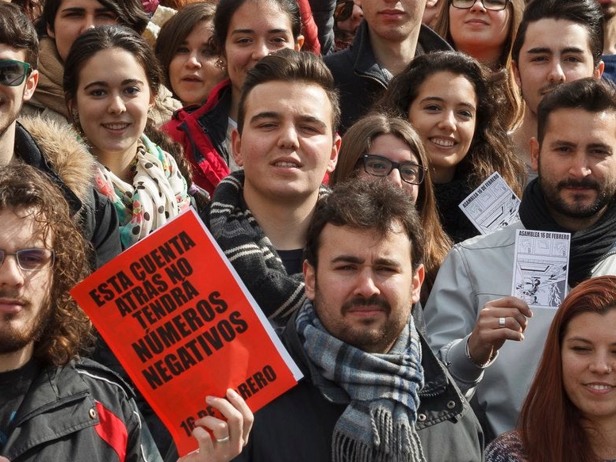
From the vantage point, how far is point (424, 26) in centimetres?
708

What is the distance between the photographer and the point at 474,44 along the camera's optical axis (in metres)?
7.18

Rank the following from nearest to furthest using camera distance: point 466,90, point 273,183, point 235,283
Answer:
point 235,283 → point 273,183 → point 466,90

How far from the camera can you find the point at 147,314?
13.1ft

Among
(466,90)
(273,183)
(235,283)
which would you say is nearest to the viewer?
(235,283)

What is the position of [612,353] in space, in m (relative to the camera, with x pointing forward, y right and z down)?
(4.63, 0.82, 0.33)

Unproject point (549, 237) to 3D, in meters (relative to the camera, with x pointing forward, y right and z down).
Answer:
(4.84, 0.68, 0.02)

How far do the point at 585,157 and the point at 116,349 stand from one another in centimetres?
197

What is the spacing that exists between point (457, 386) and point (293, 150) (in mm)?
866

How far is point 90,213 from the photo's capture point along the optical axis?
16.5 ft

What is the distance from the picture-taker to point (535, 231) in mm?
4965

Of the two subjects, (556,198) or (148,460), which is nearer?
(148,460)

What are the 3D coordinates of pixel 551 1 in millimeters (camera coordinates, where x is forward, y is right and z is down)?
(6561, 939, -890)

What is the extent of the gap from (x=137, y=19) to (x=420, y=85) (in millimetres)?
1136

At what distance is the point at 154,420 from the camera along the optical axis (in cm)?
462

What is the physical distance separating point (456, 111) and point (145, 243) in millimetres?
2230

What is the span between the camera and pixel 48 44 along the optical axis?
6259 mm

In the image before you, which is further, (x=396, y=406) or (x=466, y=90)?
(x=466, y=90)

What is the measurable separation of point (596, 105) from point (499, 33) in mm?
1766

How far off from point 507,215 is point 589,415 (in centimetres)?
110

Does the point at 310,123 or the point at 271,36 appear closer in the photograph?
the point at 310,123

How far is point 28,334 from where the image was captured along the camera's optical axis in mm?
4035

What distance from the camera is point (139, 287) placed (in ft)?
13.1
